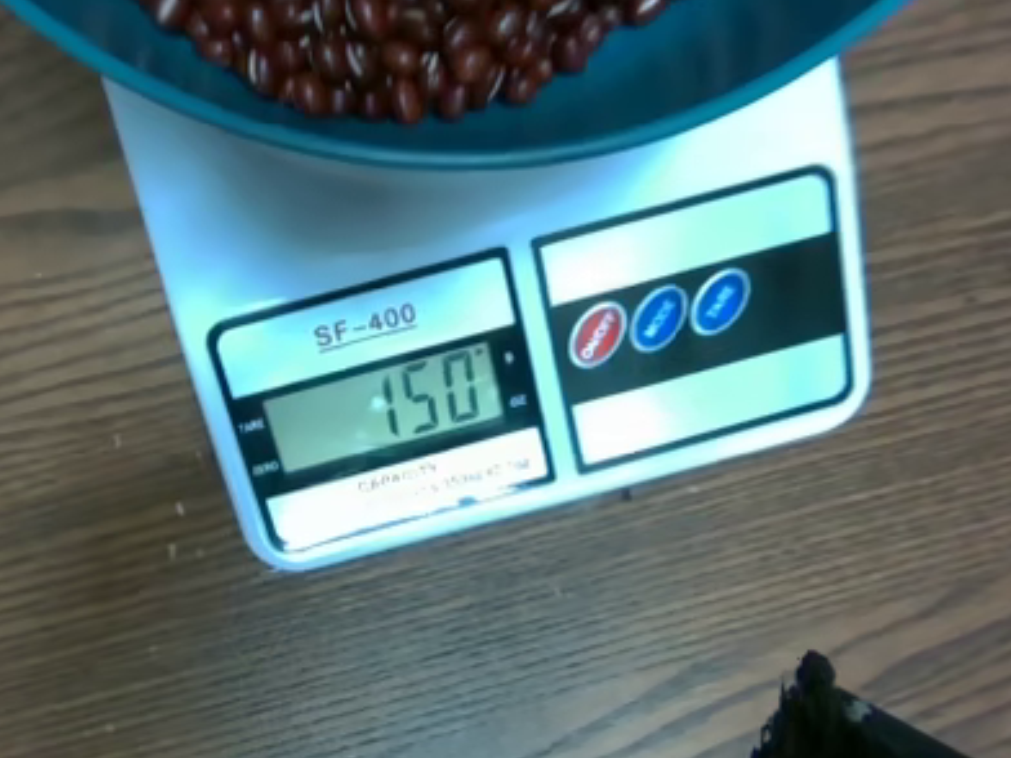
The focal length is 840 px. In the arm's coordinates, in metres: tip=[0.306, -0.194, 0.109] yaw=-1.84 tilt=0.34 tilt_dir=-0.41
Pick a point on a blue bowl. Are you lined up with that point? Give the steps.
Blue bowl: pixel (775, 14)
Going straight down, the gripper lands at: (365, 515)
Offset right in the picture: about 0.056 m
Offset up in the picture: about 0.089 m
Picture right, in the arm's axes = (cos(yaw), sin(yaw)) = (cos(-1.84), sin(-1.84)) = (-0.266, -0.964)
Picture up, in the arm's axes = (-sin(yaw), cos(yaw)) = (0.964, -0.266)
Move = offset right * picture right + offset up * picture up = 0.056 * (-0.266, -0.964) + 0.089 * (0.964, -0.266) = (0.071, -0.078) m
Goal = tip + move = (0.306, -0.194) + (0.071, -0.078) = (0.377, -0.272) m
Length of the move = sqrt(0.071^2 + (-0.078)^2) = 0.105 m
Lined up (within 0.02 m)? 0.105 >= 0.02, so no
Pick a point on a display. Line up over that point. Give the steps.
Display: pixel (395, 406)
Going straight down, the gripper lands at: (365, 515)
Offset right in the picture: about 0.006 m
Offset up in the picture: about 0.027 m
Picture right, in the arm's axes = (cos(yaw), sin(yaw)) = (cos(-1.84), sin(-1.84)) = (-0.266, -0.964)
Picture up, in the arm's axes = (-sin(yaw), cos(yaw)) = (0.964, -0.266)
Move = offset right * picture right + offset up * picture up = 0.006 * (-0.266, -0.964) + 0.027 * (0.964, -0.266) = (0.024, -0.013) m
Goal = tip + move = (0.306, -0.194) + (0.024, -0.013) = (0.330, -0.207) m
Length of the move = sqrt(0.024^2 + (-0.013)^2) = 0.027 m
Already lined up (within 0.02 m)? 0.027 >= 0.02, so no
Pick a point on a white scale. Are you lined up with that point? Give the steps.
White scale: pixel (486, 344)
Going straight down, the gripper lands at: (365, 515)
Offset right in the picture: about 0.026 m
Offset up in the picture: about 0.040 m
Picture right, in the arm's axes = (cos(yaw), sin(yaw)) = (cos(-1.84), sin(-1.84)) = (-0.266, -0.964)
Picture up, in the arm's axes = (-sin(yaw), cos(yaw)) = (0.964, -0.266)
Move = offset right * picture right + offset up * picture up = 0.026 * (-0.266, -0.964) + 0.040 * (0.964, -0.266) = (0.032, -0.036) m
Goal = tip + move = (0.306, -0.194) + (0.032, -0.036) = (0.338, -0.230) m
Length of the move = sqrt(0.032^2 + (-0.036)^2) = 0.048 m
Lined up (within 0.02 m)? 0.048 >= 0.02, so no
